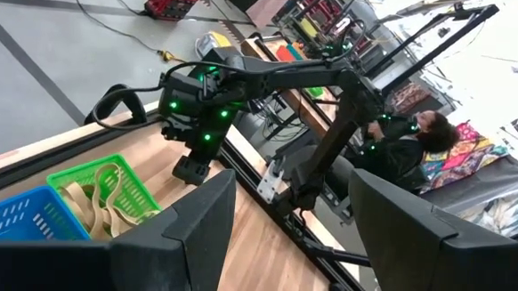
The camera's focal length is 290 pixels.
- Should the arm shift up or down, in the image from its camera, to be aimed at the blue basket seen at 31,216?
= down
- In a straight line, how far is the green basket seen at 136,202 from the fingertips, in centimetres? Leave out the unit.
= 41.0
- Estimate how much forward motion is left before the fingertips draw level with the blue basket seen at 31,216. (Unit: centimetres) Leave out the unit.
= 19.3
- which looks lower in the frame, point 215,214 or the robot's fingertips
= Point 215,214.
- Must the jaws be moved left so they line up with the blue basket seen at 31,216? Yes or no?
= Yes.
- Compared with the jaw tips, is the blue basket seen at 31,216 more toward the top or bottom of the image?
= Bottom.
